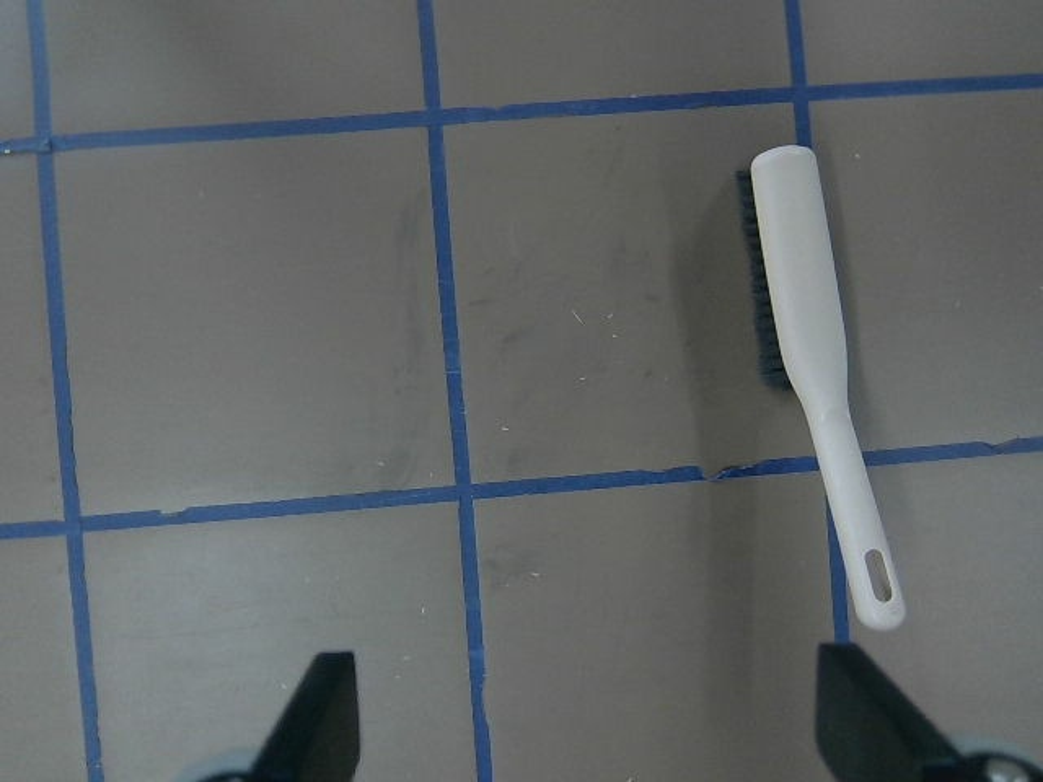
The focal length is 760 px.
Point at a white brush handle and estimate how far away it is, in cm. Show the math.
Pixel: (787, 188)
Edges: (776, 148), (872, 627)
Span in pixels = √((872 - 776)² + (627 - 148)²) = 489 px
Real span ≈ 27.1 cm
Depth = focal length · real span / span in pixels = 760 · 27.1 / 489 = 42.1 cm
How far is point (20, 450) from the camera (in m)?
0.47
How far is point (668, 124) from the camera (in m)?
0.48
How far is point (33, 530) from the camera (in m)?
0.47
